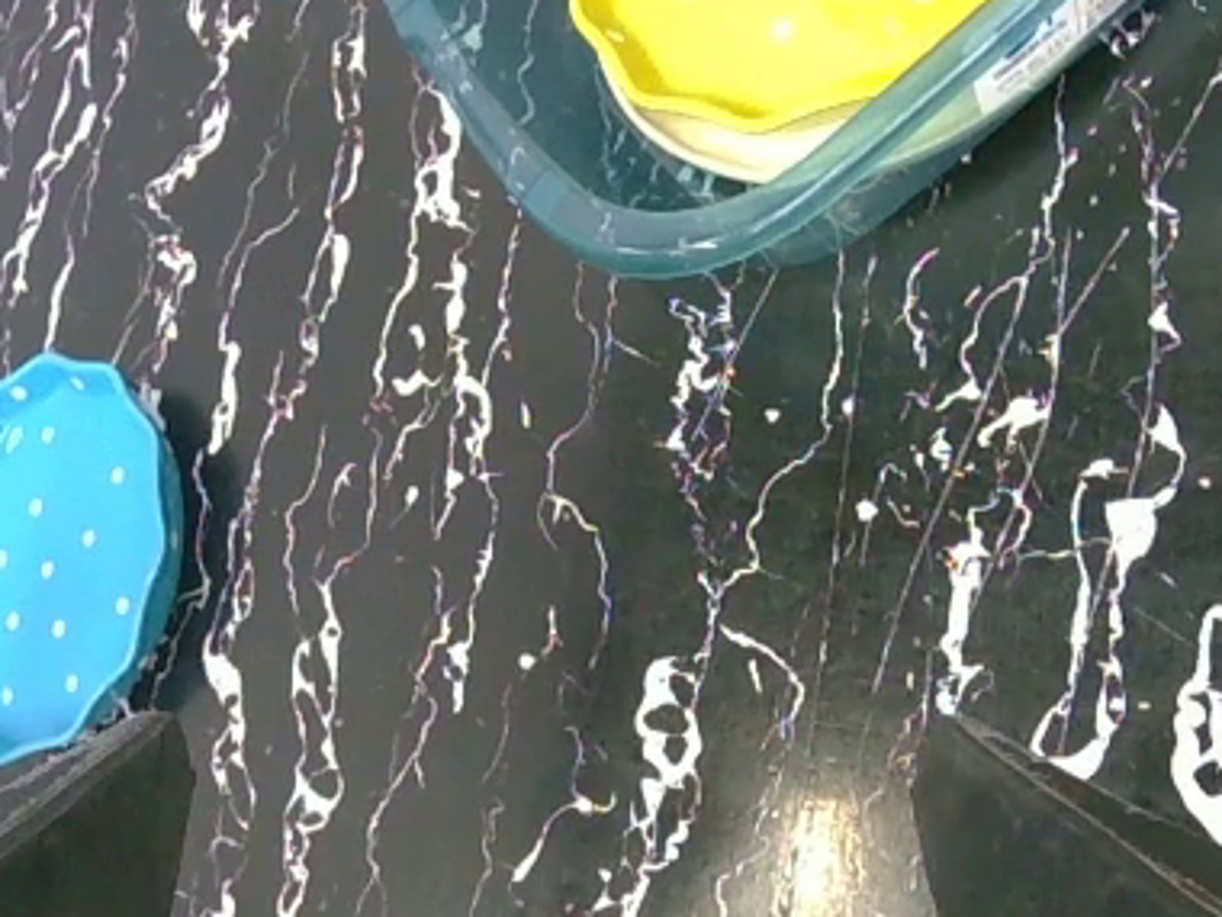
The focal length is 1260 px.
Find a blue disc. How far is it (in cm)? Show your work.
Pixel: (43, 561)
Opposite edges: (10, 764), (73, 357)
Size in pixels = √((73 - 10)² + (764 - 357)²) = 412 px
Real size ≈ 19.6 cm
Distance = focal length × real size / size in pixels = 1260 × 19.6 / 412 = 59.9 cm
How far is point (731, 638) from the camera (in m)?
0.42
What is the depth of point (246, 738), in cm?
53.4
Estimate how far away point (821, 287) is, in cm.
43.0
